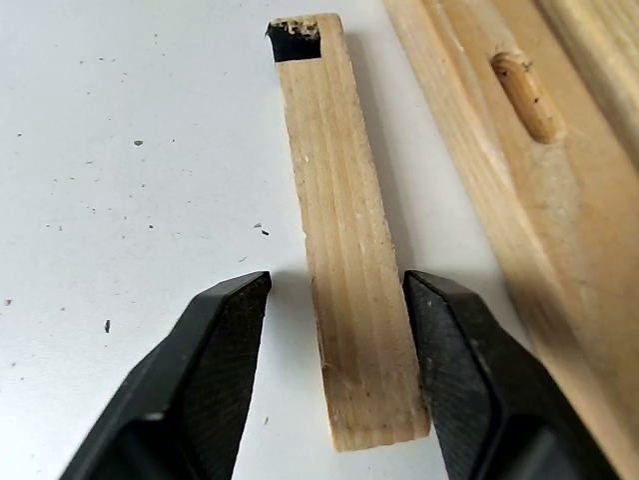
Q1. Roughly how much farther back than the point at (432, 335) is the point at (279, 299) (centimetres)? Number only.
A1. 3.0

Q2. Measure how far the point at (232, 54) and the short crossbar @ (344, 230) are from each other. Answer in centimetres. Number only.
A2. 9.8

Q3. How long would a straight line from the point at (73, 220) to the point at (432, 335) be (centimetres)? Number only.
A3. 12.7

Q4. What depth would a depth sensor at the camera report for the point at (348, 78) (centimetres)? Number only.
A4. 11.2

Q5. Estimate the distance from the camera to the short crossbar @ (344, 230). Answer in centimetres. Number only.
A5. 9.6

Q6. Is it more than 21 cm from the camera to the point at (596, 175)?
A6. No

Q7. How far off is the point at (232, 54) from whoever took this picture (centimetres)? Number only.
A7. 13.0

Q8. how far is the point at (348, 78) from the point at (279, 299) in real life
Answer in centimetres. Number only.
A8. 8.4

